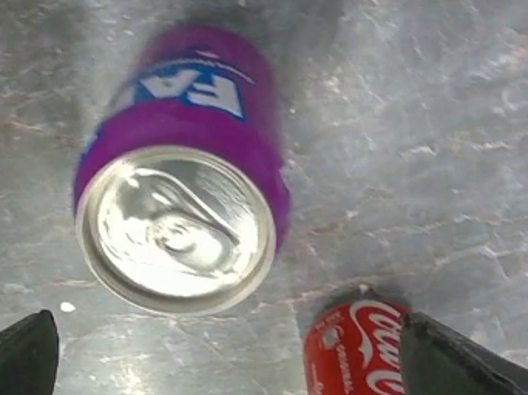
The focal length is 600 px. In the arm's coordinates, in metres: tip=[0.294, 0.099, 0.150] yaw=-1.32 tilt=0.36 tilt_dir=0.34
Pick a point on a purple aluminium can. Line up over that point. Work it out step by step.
Purple aluminium can: at (182, 205)
Where the gripper would land: (229, 278)
Error right in the picture ≈ -0.012 m
Error up in the picture ≈ 0.023 m
Picture right, in the arm's axes = (cos(yaw), sin(yaw)) = (cos(-1.32), sin(-1.32)) = (0.248, -0.969)
Picture up, in the arm's axes = (-sin(yaw), cos(yaw)) = (0.969, 0.248)
Move = error right · picture right + error up · picture up = -0.012 · (0.248, -0.969) + 0.023 · (0.969, 0.248) = (0.019, 0.017) m
Target = tip + move = (0.294, 0.099) + (0.019, 0.017) = (0.313, 0.116) m
Length of the move = √(0.019² + 0.017²) = 0.025 m
Lined up already (within 0.02 m)? 0.025 ≥ 0.02, so no
